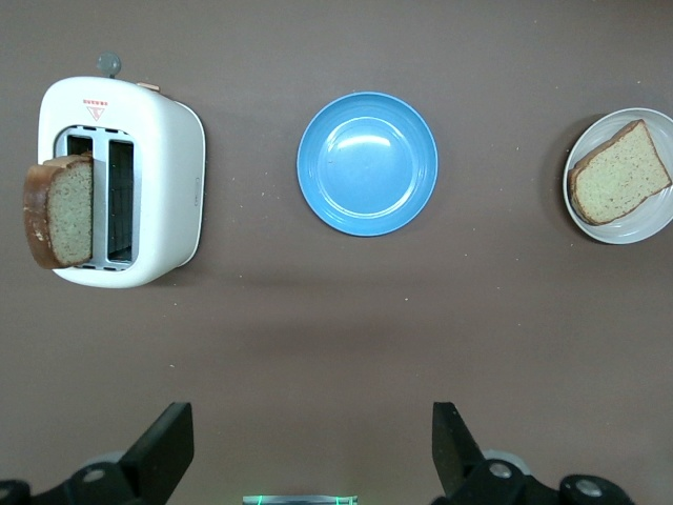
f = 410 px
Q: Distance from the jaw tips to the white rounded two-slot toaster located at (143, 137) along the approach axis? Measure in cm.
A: 27.0
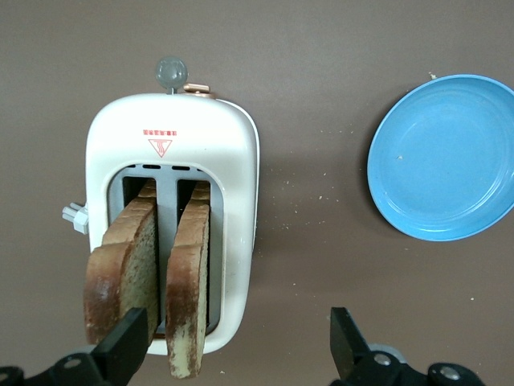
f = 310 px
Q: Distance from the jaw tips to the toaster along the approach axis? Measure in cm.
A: 6.7
